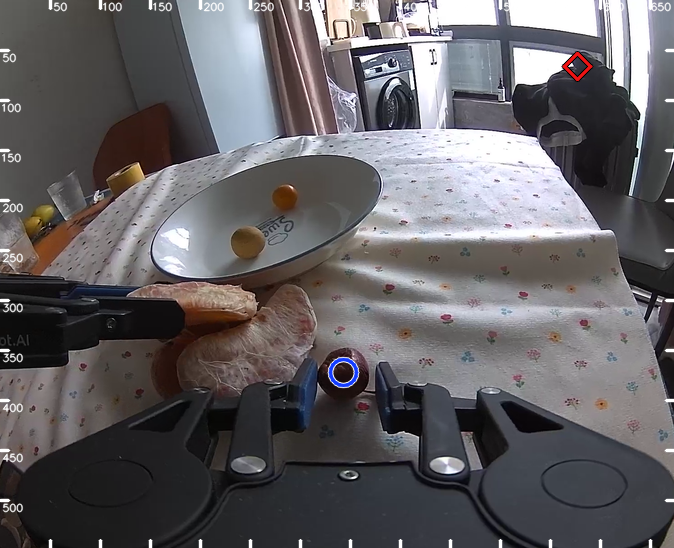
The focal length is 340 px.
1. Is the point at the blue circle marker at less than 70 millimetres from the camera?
no
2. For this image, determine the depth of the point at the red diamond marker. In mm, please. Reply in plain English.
749 millimetres.
